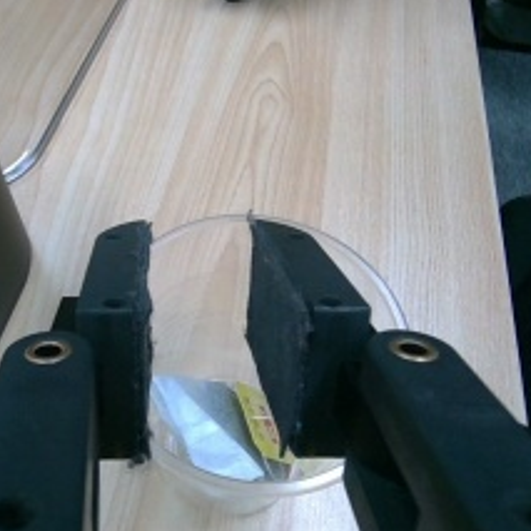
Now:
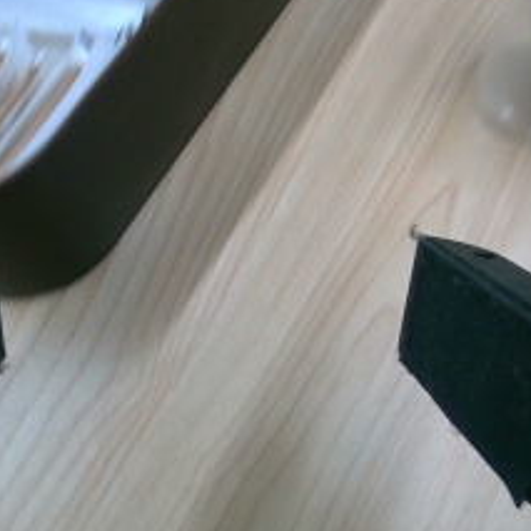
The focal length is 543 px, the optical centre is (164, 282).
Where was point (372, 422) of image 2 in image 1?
out of view
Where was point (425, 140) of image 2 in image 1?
[127, 519]
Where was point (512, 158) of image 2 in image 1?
[207, 524]
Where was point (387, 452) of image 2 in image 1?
out of view
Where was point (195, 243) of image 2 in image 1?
out of view
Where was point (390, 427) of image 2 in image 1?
out of view
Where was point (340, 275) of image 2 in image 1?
out of view
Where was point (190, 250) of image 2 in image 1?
out of view
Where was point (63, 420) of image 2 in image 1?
out of view
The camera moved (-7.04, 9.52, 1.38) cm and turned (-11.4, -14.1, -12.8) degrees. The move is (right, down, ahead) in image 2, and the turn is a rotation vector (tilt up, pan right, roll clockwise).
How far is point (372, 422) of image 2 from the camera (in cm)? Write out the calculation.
In image 1: out of view, so can't triangulate
Depth ≈ 15.9 cm
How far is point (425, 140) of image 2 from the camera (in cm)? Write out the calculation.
In image 1: (127, 519)
Lens distortion: small
With the camera's turn undone = (127, 519) rotated by (11.4, 14.1, 12.8) degrees = (222, 402)
Parallax in y = 402 - 140 = 262 px
Pixels from centre = 402 - 282 = 120 px
Depth = (focal length * move down - pixels from centre * move ahead) / parallax = (543 * 9.52 - 120 * 1.38) / 262 = (5169.36 - 165.6) / 262 = 5003.76 / 262 = 19.1 cm
